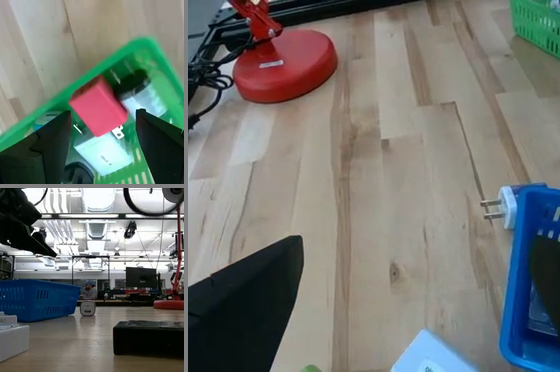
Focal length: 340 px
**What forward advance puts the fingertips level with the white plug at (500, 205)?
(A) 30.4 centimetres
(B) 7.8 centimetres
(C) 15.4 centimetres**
C

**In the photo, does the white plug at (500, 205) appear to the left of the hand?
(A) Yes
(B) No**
B

